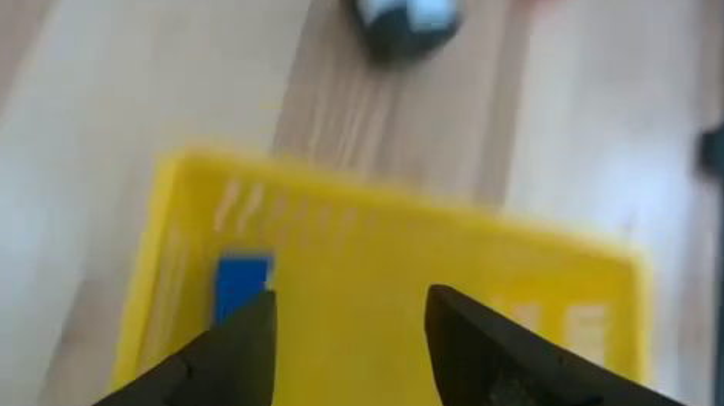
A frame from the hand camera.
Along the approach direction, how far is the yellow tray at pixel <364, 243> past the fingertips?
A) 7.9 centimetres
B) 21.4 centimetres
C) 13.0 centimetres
A
